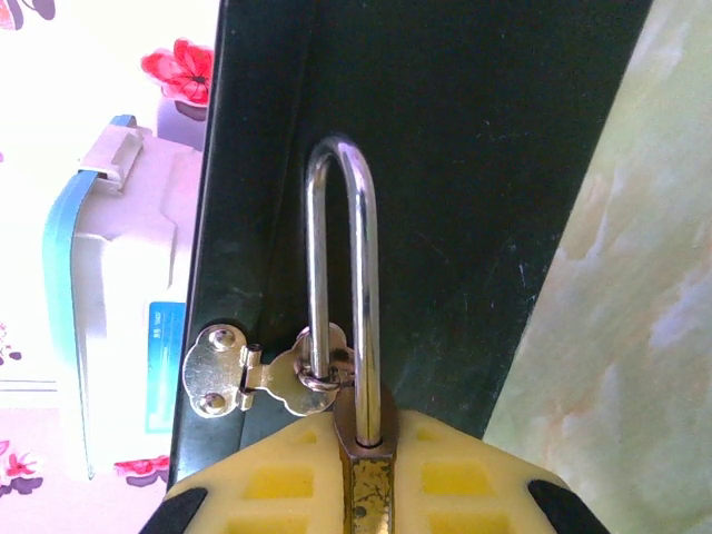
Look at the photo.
What's the camera's distance to the small silver hasp at (238, 373)?

Around 9.4 centimetres.

How much depth separates the Starry Night box at (468, 167) from the point at (30, 217)?

46.3 centimetres behind.

Where along the depth axis is the brass padlock at (373, 487), counting from the camera?

Roughly 7.5 centimetres from the viewpoint.

What is the distance between the small silver hasp at (238, 373) and the brass padlock at (373, 487), measured point to point?

I'd say 3.8 centimetres.

ok so the point at (526, 266) and the point at (171, 211), which one is further away from the camera in this shot

The point at (171, 211) is further.

Camera distance of the point at (575, 359)?

Somewhere near 9.9 centimetres.

